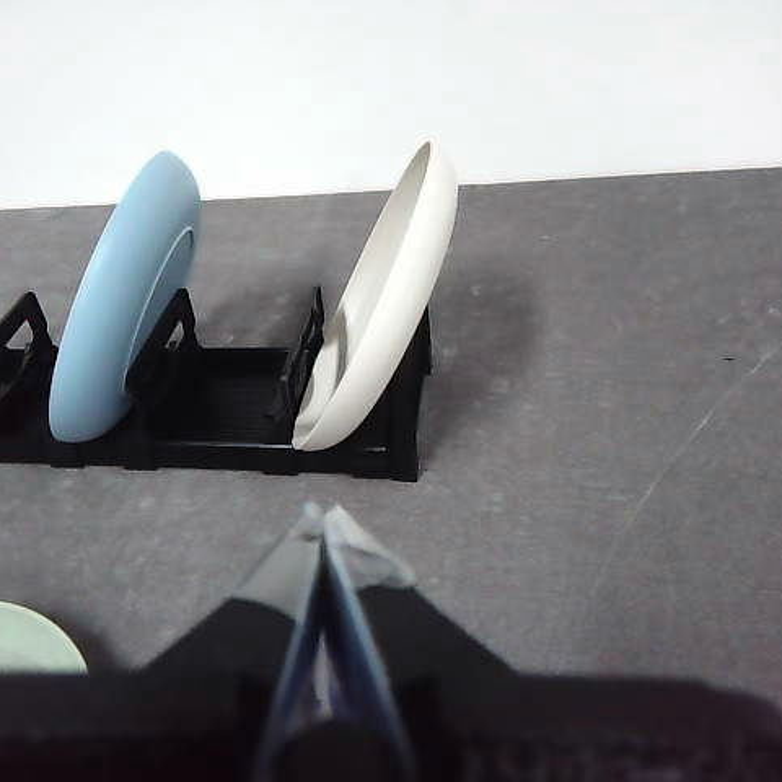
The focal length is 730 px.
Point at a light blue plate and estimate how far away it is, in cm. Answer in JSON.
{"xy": [139, 264], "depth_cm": 40.1}
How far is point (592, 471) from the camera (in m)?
0.443
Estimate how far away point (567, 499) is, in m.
0.430
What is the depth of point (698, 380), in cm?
49.0
